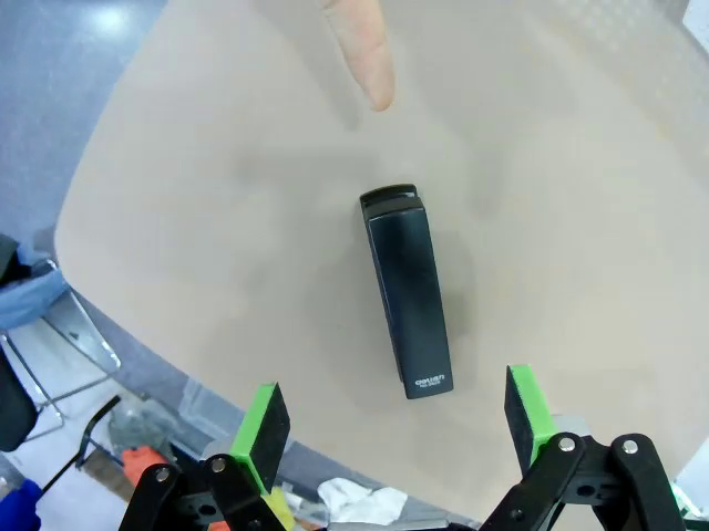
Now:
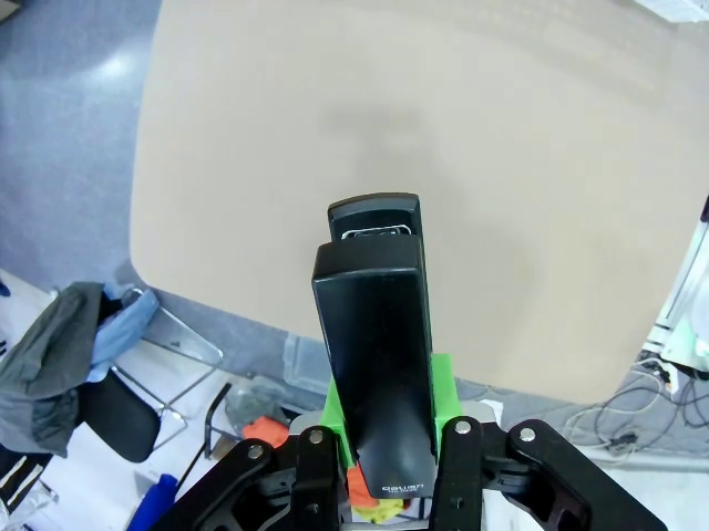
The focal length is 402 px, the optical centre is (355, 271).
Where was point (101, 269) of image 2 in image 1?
[21, 225]
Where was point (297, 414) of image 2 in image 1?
[185, 453]
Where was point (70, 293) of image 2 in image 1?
out of view
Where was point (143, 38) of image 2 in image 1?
out of view
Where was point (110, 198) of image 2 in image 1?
[56, 151]
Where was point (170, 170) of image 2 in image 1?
[161, 118]
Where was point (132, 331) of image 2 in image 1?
[33, 306]
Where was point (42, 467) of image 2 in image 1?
out of view
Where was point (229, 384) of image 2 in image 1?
[119, 398]
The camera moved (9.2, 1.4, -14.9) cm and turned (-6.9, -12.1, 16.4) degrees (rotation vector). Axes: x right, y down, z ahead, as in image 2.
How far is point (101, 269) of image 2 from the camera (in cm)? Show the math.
Match in image 1: (21, 225)
Lens distortion: too large to triangulate
Depth by eye ≈ 157.6 cm
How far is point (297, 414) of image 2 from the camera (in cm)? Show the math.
Match in image 1: (185, 453)
Lens distortion: too large to triangulate
Depth by eye ≈ 145.7 cm
